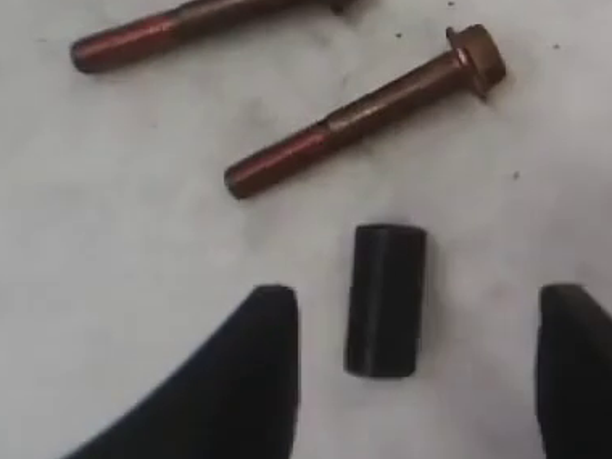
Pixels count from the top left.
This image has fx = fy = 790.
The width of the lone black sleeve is 1.8 centimeters.
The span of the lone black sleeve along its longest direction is 3.6 centimeters.
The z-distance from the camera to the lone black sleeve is 18.9 centimeters.
